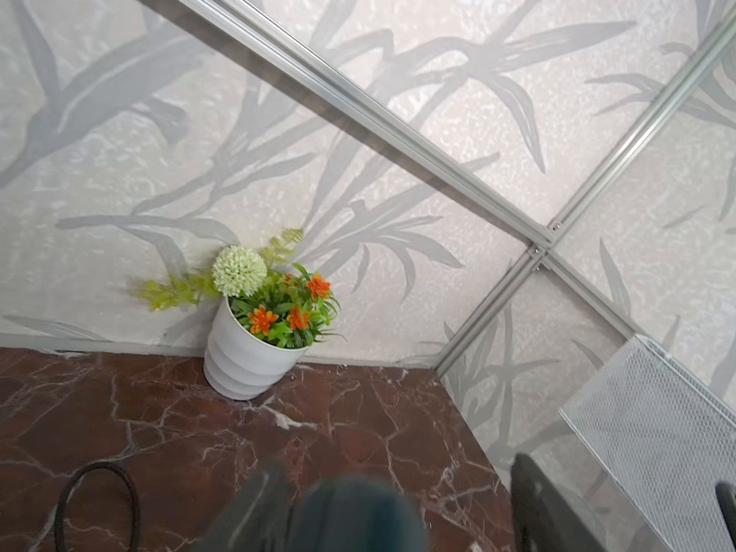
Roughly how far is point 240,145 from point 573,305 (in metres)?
0.67

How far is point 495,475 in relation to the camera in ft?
2.42

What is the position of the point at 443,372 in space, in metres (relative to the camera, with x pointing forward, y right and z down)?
(0.924, 0.189, 0.218)

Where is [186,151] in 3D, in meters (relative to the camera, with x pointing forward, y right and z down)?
(0.415, -0.188, -0.124)

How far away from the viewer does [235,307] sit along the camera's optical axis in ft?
1.60

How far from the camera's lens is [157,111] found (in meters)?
0.38

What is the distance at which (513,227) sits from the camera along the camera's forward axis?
687 millimetres

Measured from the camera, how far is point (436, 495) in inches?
24.18

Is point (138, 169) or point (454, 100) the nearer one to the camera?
point (138, 169)

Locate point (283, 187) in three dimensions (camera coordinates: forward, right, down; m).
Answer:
(0.488, -0.104, -0.105)

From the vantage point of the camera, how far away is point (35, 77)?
331mm

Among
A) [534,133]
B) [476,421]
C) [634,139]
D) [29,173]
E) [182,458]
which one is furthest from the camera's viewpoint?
[476,421]

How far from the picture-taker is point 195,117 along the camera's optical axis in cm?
39.7

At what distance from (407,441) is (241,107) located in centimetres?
54.5

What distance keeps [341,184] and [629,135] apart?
60.1cm

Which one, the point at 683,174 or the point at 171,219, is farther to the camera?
the point at 683,174

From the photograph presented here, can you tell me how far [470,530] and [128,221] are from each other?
621mm

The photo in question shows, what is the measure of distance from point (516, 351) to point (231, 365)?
599 millimetres

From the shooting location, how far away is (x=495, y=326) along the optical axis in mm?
870

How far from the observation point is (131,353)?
49.8 cm

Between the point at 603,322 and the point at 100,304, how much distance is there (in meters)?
0.80

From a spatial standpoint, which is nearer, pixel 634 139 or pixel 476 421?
pixel 634 139

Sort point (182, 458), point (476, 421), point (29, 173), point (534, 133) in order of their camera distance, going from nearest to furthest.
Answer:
point (29, 173) < point (182, 458) < point (534, 133) < point (476, 421)
